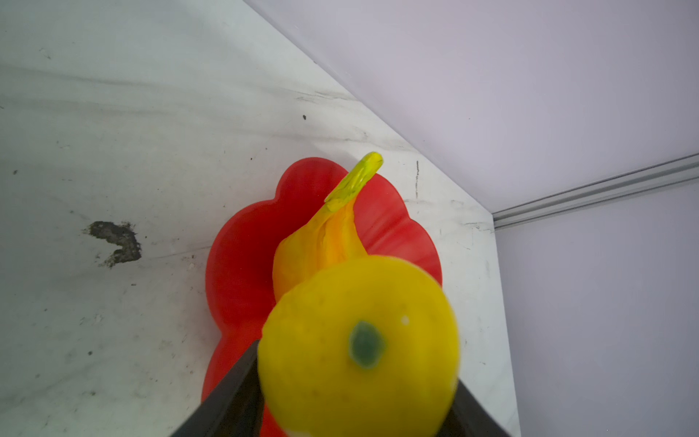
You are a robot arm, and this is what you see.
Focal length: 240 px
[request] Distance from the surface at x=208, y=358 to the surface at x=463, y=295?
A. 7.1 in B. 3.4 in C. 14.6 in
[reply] C
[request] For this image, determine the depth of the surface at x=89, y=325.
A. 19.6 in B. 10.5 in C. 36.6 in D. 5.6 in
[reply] D
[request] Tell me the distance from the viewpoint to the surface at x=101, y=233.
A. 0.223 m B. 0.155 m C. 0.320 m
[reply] B
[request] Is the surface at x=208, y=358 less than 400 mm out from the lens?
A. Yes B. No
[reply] A
